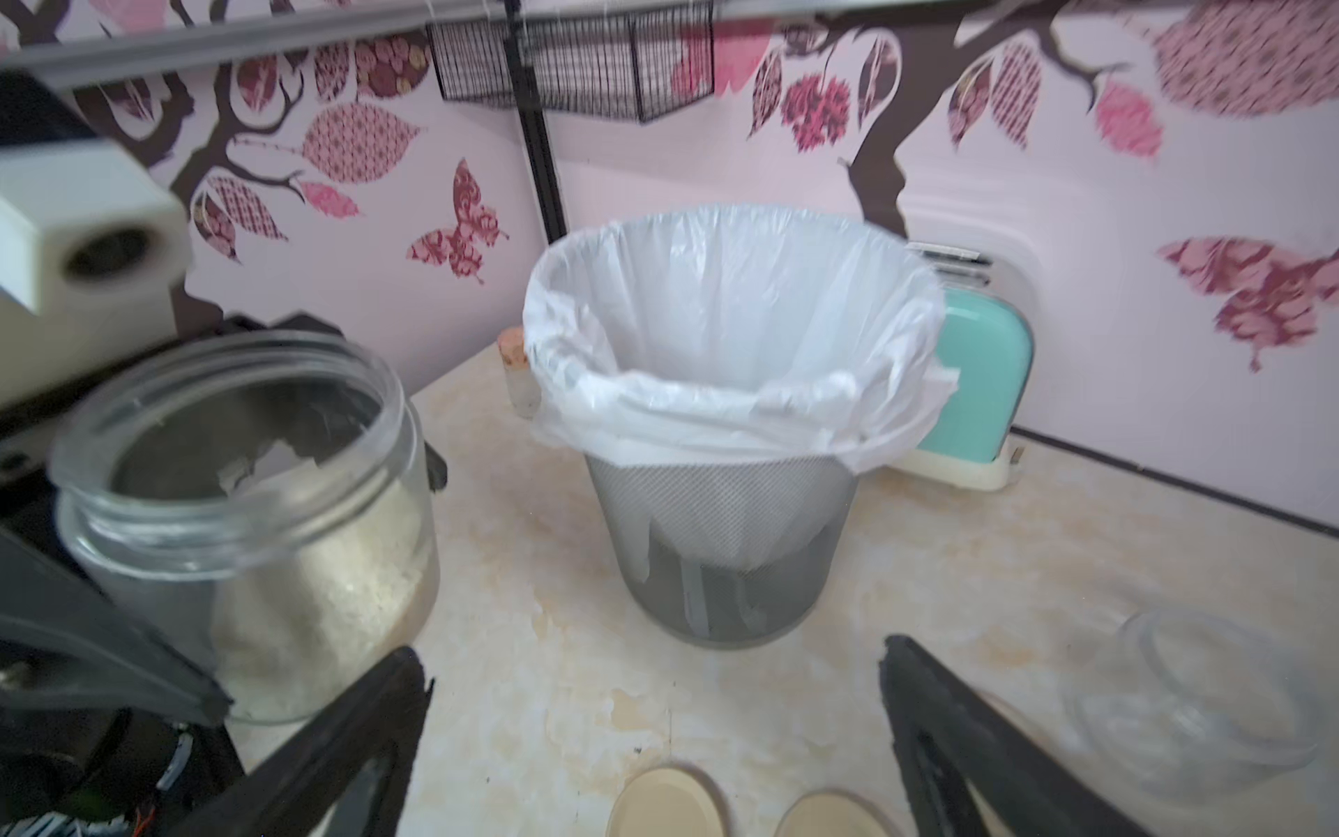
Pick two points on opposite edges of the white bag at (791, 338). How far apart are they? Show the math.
Real span ≈ 22.7 cm
Edges: (525, 331), (936, 343)
Span in pixels = √((936 − 525)² + (343 − 331)²) = 411 px
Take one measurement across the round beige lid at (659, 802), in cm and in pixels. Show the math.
Real span ≈ 7.2 cm
Edges: (615, 802), (714, 802)
Span in pixels = 714 − 615 = 99 px
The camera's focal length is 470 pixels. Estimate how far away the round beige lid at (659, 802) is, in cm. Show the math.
Distance = focal length × real span ÷ span in pixels = 470 × 7.2 ÷ 99 = 34.2 cm
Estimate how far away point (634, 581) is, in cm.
42.5
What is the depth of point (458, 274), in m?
0.795
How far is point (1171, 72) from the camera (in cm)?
40.5
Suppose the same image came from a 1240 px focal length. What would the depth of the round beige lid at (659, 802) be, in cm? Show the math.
Distance = focal length × real span ÷ span in pixels = 1240 × 7.2 ÷ 99 = 90.2 cm
